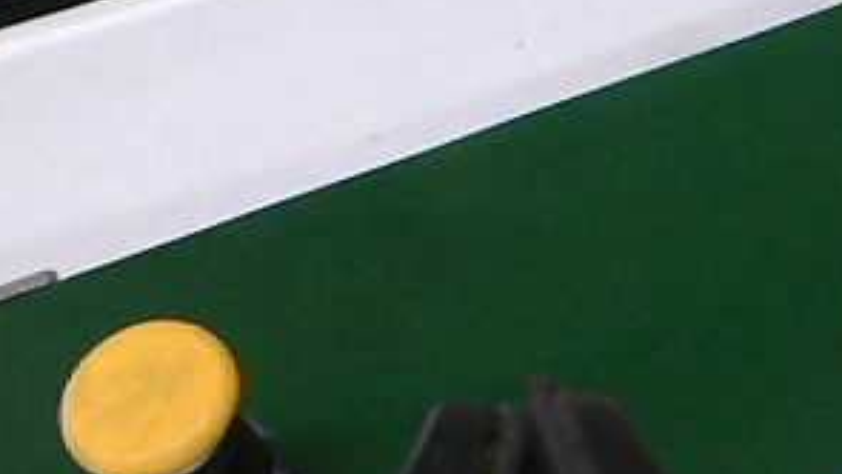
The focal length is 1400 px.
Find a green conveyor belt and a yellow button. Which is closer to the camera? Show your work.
Green conveyor belt: pixel (732, 238), depth: about 39.8 cm
Yellow button: pixel (155, 395), depth: about 30.6 cm
Comparison: 30.6 < 39.8
Closer to the camera: yellow button
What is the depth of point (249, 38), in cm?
55.7
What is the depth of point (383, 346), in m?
0.387
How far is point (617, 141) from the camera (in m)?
0.421
